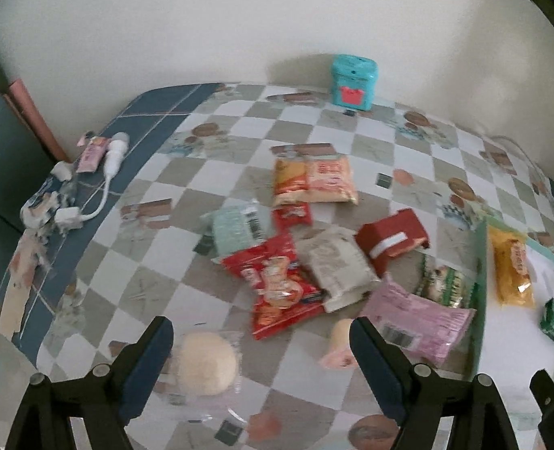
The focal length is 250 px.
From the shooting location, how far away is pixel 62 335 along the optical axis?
21.6cm

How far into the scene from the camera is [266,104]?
44.3 cm

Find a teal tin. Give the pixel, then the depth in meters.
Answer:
(354, 82), 0.362 meters

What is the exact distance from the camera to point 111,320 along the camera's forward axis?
230 millimetres

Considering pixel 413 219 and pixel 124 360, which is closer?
pixel 124 360

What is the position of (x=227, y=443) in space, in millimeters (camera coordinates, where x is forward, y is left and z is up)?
(155, 41, -194)

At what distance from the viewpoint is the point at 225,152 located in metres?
0.37

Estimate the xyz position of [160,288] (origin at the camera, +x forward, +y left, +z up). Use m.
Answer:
(0.250, 0.131, -0.070)

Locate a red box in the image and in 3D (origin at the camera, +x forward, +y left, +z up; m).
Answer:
[392, 236], at (0.236, -0.119, -0.009)

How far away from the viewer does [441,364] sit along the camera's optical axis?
0.18 m

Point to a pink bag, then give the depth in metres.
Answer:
[414,322], 0.173 metres

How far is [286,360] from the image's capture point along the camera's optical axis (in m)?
0.20

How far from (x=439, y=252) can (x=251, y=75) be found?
0.51 metres

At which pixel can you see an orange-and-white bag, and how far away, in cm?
(313, 179), 27.2 cm

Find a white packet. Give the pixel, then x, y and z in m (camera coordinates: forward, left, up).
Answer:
(338, 266), at (0.230, -0.059, -0.039)

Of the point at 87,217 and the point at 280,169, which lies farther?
the point at 87,217

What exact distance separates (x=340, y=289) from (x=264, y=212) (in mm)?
130

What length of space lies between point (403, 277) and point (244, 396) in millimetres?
200

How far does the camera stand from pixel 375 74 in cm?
34.8

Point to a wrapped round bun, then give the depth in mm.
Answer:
(206,365), 168 mm

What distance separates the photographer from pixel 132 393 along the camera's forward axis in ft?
0.19

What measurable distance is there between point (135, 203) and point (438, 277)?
0.41 metres

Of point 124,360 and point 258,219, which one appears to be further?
point 258,219
